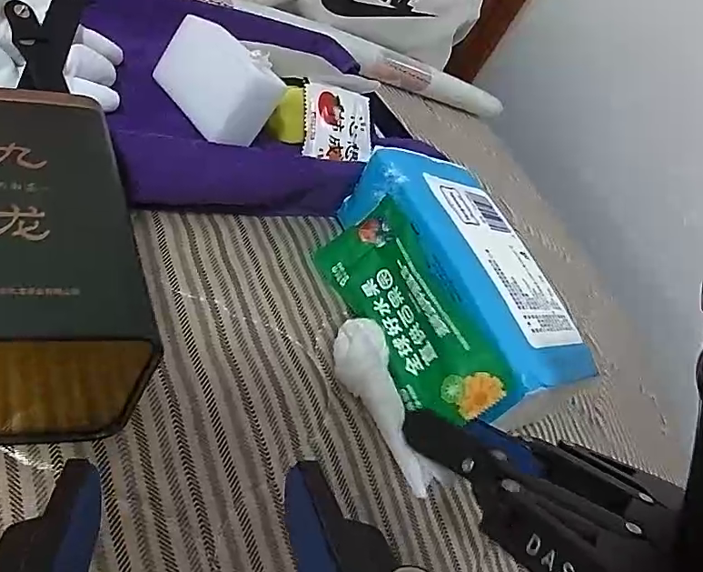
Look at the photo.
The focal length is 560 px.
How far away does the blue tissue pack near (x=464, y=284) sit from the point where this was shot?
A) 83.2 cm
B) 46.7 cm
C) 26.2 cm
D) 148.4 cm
C
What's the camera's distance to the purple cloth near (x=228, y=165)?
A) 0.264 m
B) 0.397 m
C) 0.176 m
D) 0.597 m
A
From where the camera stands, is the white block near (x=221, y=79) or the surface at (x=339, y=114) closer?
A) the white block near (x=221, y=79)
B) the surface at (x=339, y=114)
A
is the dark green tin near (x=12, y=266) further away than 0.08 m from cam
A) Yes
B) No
A
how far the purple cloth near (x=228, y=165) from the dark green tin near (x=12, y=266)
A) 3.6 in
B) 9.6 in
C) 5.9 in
C
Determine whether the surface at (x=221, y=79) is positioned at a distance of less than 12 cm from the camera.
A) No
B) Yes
A
